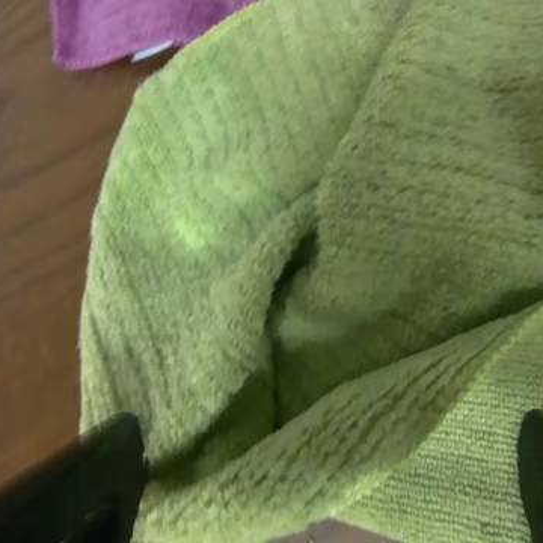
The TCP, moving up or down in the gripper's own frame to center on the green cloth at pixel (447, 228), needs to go 3 cm up.
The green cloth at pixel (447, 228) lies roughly 6 cm from the fingertips.
